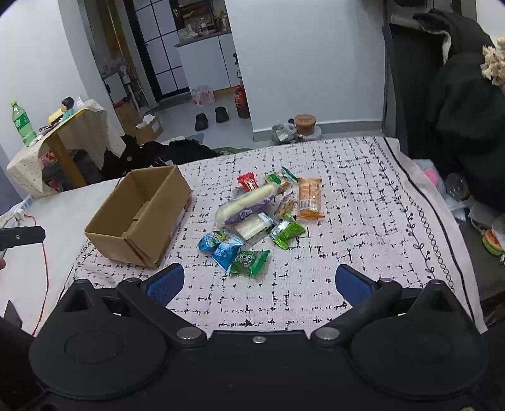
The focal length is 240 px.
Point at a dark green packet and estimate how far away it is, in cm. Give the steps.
Location: (248, 263)
Opposite edges: (231, 263), (264, 263)
Apparent span = 264 - 231 = 33 px
Real span ≈ 5.1 cm
Depth = focal length × real span / apparent span = 240 × 5.1 / 33 = 37.1 cm
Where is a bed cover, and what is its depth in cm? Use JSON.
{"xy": [388, 223], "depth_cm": 36.7}
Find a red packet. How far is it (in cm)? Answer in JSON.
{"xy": [248, 180], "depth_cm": 47.2}
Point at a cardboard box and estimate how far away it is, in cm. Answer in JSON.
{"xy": [127, 211], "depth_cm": 50.8}
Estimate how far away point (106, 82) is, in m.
2.08
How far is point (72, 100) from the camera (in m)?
0.70
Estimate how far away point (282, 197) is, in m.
0.48
